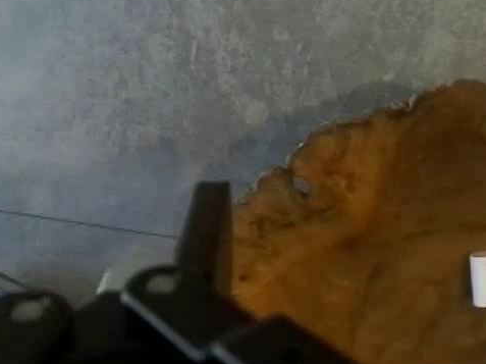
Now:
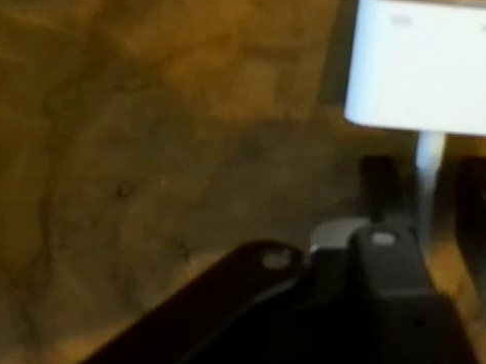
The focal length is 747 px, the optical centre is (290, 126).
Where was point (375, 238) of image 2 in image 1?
on the gripper
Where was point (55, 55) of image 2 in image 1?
[352, 296]
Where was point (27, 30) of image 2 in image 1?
[343, 287]
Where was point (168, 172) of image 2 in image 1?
[399, 339]
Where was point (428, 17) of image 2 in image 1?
out of view
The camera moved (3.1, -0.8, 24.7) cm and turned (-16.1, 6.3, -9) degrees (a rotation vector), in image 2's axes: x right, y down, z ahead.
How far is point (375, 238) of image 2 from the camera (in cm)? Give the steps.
Same point in image 1: it moves with the camera, so can't triangulate
Depth ≈ 12.8 cm
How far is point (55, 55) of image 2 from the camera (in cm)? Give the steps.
Same point in image 1: (352, 296)
Lens distortion: small
With the camera's turn undone = (352, 296) rotated by (16.1, -6.3, 9) degrees = (259, 85)
Disparity in x = 259 − 55 = 204 px
Pixels from centre = 259 − 290 = -31 px
Depth = (focal length × move right − pixels from centre × move ahead) ÷ disparity = (747 × 3.1 − (-31) × 24.7) ÷ 204 = (2315.7 − (-765.7)) ÷ 204 = 3081.4 ÷ 204 = 15.1 cm
